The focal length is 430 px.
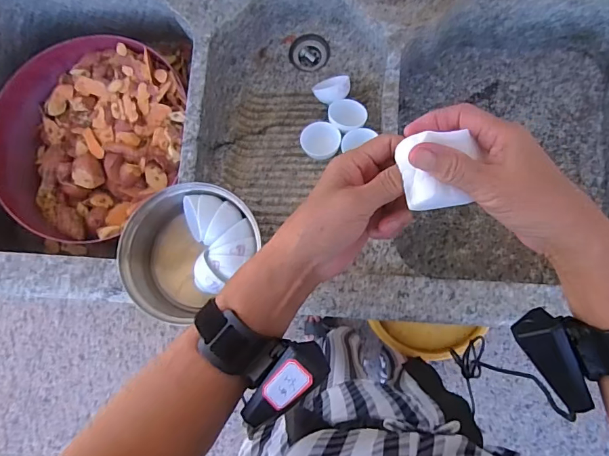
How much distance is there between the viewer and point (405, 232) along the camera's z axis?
781mm

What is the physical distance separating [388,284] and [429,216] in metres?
0.246

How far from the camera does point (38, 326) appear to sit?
4.798 ft

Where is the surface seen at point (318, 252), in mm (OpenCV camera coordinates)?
(11, 17, 316)

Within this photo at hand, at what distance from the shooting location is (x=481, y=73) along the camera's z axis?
0.790m

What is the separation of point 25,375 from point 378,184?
1.546 m

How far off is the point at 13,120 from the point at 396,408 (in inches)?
31.11

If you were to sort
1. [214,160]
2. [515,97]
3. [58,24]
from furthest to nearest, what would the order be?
[58,24], [515,97], [214,160]

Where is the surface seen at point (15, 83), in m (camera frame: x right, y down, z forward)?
(-0.494, -0.252, 0.782)

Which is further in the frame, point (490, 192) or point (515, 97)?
point (515, 97)

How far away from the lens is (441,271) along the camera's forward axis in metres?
0.761

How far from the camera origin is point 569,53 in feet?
2.484

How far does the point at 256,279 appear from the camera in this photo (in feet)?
1.066

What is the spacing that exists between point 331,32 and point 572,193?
0.577 meters

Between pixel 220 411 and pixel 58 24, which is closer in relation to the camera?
pixel 220 411

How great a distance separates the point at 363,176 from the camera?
0.328 m

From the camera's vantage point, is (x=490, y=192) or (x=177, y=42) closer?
(x=490, y=192)

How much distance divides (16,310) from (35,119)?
90.7 cm

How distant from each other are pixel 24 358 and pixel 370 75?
1.399 m

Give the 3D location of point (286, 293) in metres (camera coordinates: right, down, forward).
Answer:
(-0.011, 0.048, 0.328)

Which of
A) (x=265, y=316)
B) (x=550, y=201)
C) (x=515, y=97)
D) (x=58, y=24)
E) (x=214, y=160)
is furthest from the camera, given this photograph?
(x=58, y=24)

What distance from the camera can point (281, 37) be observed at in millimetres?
744

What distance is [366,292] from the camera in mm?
590
